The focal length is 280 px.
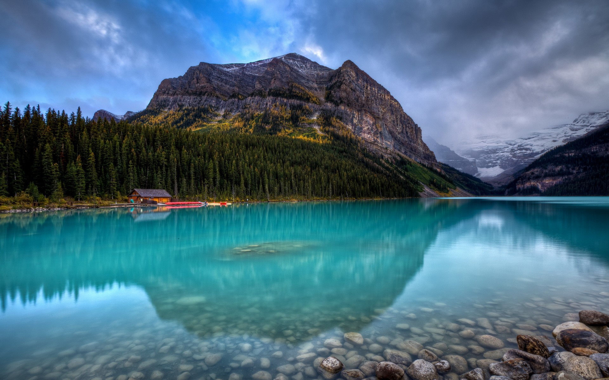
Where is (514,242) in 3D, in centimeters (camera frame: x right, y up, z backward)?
(2010, -506, -2684)

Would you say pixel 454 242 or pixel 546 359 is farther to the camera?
pixel 454 242

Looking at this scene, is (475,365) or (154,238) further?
(154,238)

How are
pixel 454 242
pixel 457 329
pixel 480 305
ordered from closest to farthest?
1. pixel 457 329
2. pixel 480 305
3. pixel 454 242

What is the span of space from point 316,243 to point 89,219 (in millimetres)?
37555

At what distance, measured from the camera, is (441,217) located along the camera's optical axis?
5212cm

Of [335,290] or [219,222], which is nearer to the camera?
[335,290]

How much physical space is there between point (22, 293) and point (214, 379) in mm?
11942

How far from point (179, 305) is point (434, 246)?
21152 millimetres

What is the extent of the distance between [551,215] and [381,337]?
6526 centimetres

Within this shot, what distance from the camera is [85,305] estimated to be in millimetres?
11180

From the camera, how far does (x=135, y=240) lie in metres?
25.6

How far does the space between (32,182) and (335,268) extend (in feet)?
248

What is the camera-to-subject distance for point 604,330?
28.6 feet

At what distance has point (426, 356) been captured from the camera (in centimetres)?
726

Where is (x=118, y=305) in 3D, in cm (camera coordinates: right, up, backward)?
(-735, -458, -1107)

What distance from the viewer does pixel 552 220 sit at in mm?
46094

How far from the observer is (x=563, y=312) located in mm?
10430

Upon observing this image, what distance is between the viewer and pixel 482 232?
33469 mm

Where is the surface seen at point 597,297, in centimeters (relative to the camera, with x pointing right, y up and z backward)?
(1261, -463, -1206)

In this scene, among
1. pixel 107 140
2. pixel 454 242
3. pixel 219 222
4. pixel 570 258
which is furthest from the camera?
pixel 107 140

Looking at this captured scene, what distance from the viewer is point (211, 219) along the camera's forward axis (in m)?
44.7

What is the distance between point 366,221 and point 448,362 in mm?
36383
